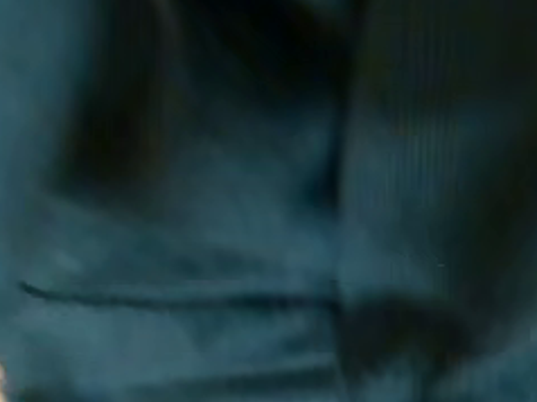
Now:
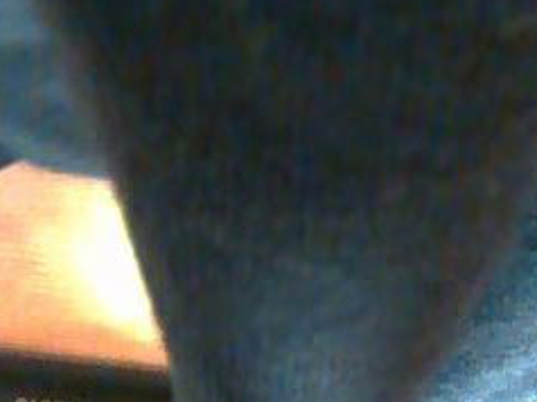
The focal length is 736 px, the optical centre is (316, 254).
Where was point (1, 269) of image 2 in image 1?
out of view
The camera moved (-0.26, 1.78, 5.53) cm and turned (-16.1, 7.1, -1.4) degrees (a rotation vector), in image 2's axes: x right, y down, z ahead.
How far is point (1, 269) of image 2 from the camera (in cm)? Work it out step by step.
Match in image 1: out of view, so can't triangulate
Estimated depth ≈ 20.1 cm
